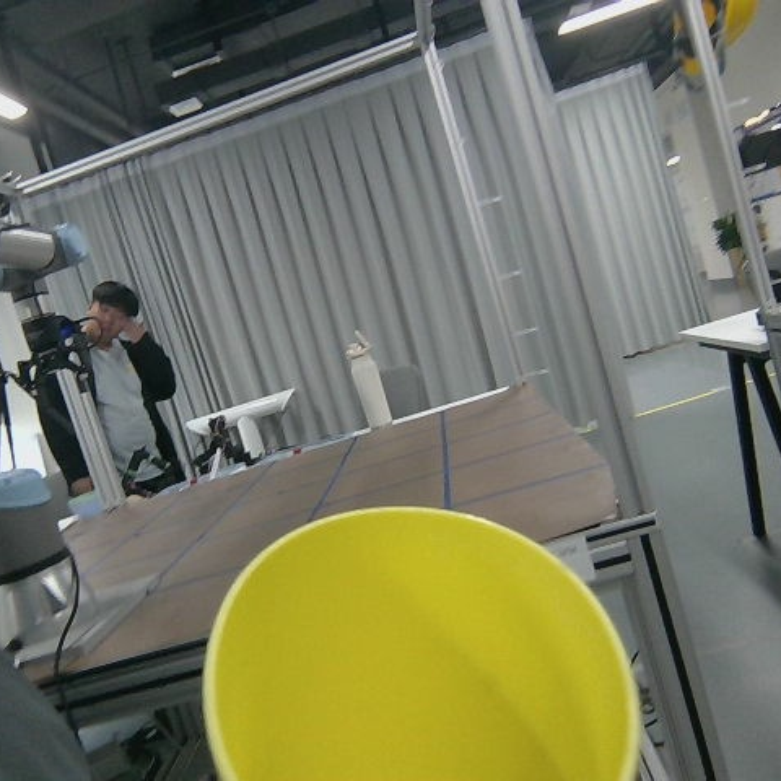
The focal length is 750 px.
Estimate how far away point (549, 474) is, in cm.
110.5
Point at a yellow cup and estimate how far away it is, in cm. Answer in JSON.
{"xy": [467, 684], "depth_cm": 16.8}
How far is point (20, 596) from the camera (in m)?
1.053
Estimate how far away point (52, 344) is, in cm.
159.6
